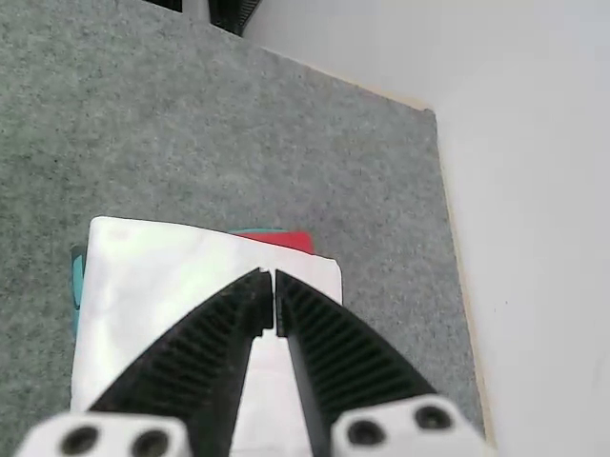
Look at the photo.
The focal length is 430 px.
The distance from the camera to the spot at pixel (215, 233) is 28 cm.
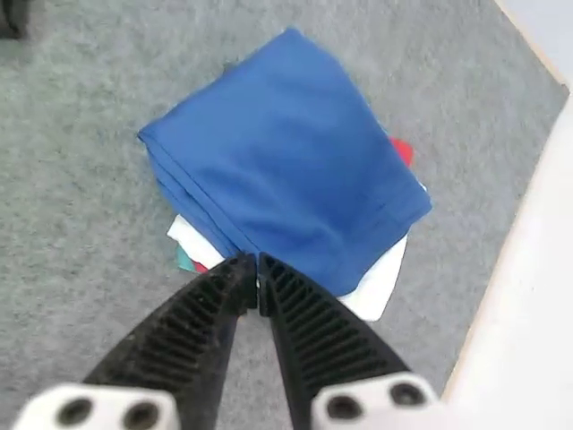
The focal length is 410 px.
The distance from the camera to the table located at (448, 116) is 40 cm.
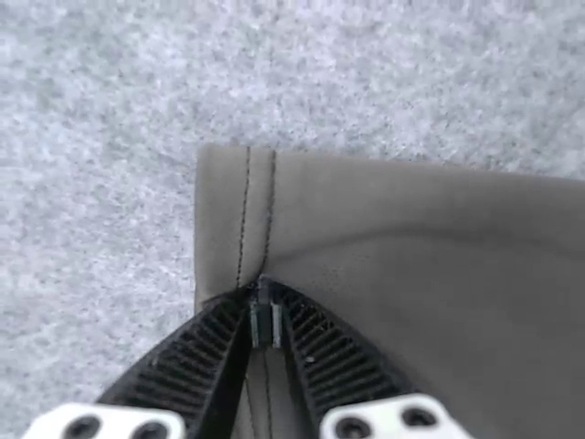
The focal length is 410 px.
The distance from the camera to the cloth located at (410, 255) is 12 cm.
